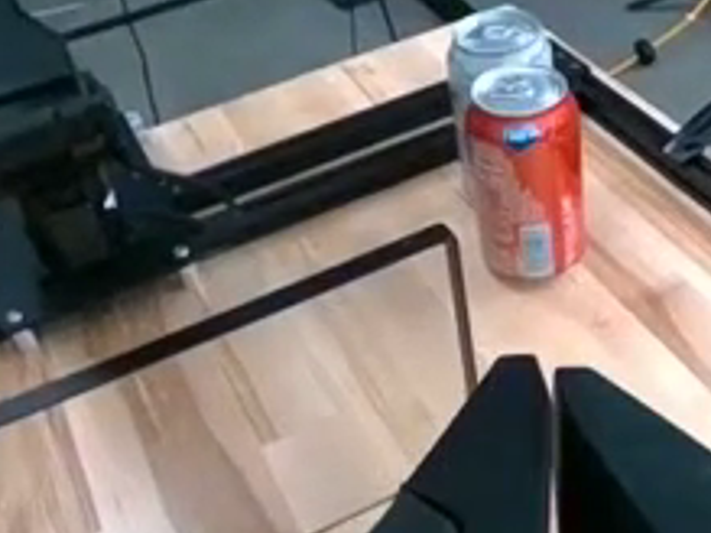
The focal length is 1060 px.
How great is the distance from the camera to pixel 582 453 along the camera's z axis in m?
0.083

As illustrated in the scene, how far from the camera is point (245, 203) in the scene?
739 millimetres

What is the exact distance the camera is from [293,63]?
264.5cm

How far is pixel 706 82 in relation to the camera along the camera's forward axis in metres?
2.329

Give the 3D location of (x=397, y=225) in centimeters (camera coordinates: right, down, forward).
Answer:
(3.0, -2.8, 70.7)

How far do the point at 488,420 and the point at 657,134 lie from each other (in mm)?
662

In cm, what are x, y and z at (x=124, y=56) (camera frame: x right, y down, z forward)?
(-59.3, -55.1, 280.8)

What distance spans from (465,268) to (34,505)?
28.1 cm

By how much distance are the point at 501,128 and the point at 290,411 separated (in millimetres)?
195

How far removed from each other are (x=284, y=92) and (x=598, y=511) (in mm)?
803

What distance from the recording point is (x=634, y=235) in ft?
2.151

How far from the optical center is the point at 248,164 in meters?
0.763

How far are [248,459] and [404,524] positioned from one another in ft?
1.690

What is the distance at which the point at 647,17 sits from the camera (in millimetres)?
2585

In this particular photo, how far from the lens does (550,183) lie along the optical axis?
1.927 feet

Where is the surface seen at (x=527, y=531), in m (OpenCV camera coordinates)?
(0.011, 0.017, 0.068)

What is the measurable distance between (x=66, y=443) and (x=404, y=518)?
0.568 m

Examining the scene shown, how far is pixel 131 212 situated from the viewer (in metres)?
0.698
